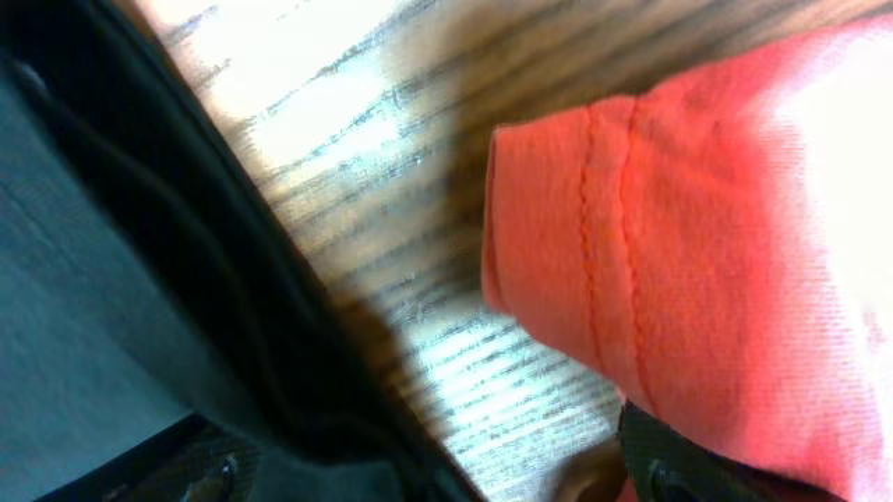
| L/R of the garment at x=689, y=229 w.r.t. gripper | right |
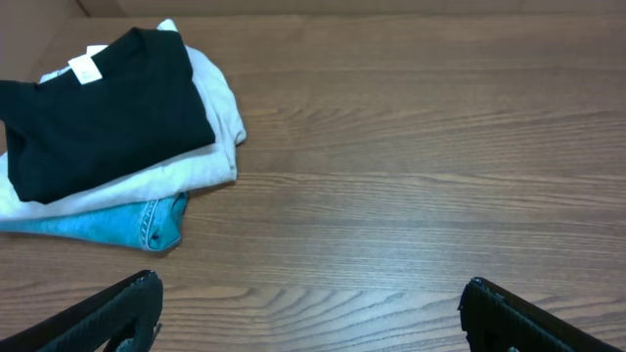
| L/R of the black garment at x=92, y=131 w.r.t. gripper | left |
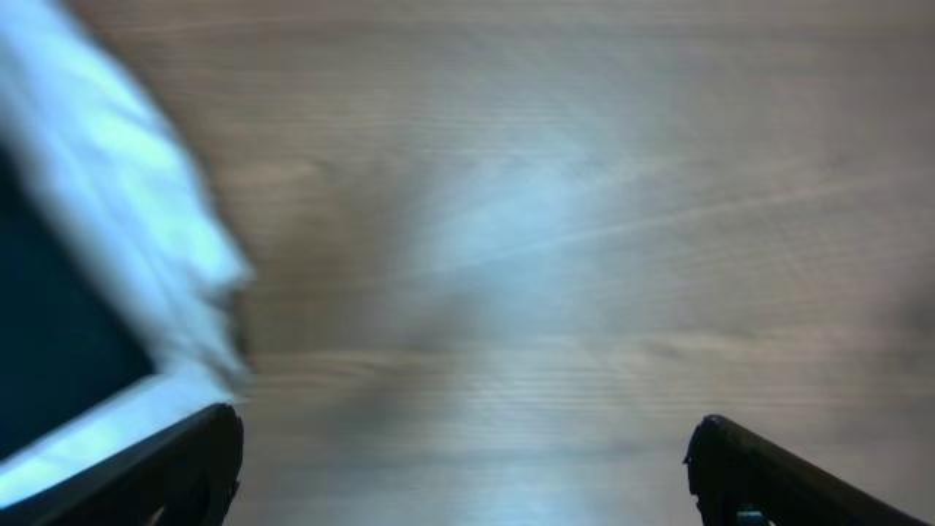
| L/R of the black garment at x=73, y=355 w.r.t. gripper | left |
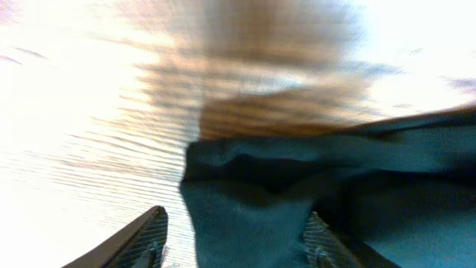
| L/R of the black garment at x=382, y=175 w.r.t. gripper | right |
